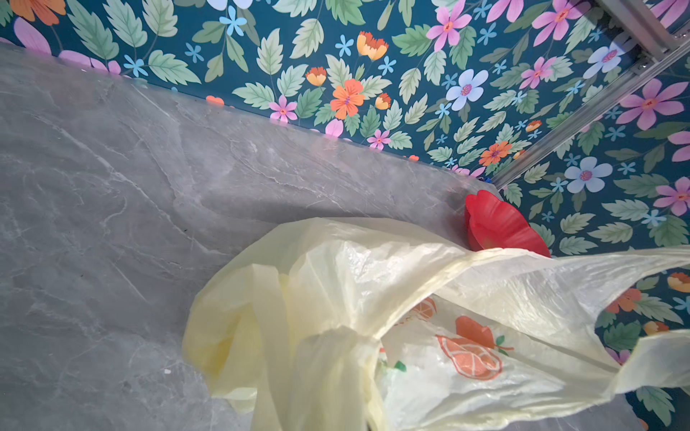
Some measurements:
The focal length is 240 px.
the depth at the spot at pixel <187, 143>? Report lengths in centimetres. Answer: Estimated at 38.1 centimetres.
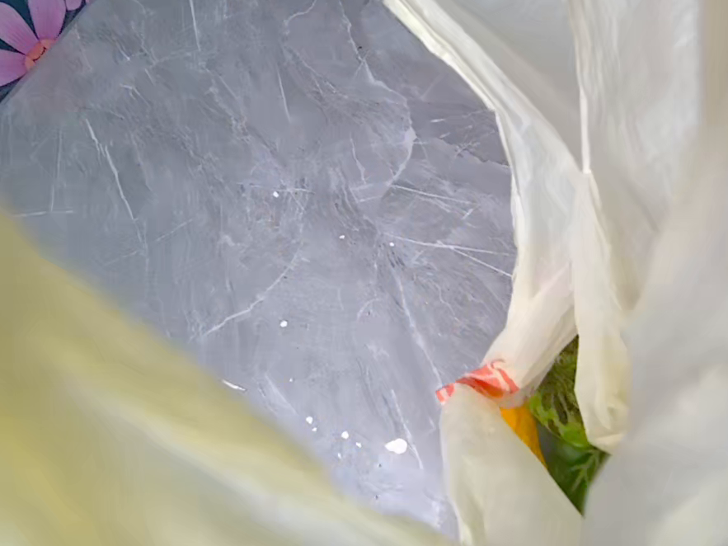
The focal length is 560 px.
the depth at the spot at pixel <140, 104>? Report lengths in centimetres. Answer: Estimated at 54.9 centimetres.
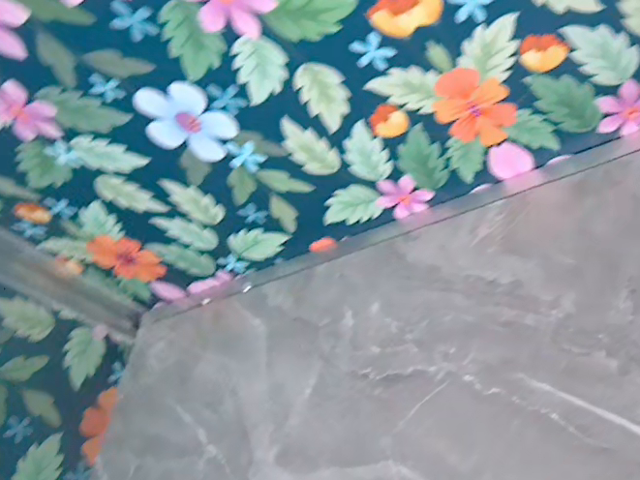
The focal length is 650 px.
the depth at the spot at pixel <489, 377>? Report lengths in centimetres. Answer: Estimated at 50.3 centimetres.
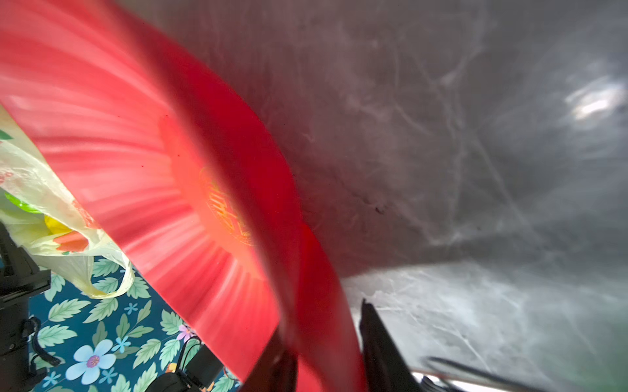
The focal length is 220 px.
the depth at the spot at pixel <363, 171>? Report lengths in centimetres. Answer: Estimated at 8.7 centimetres.
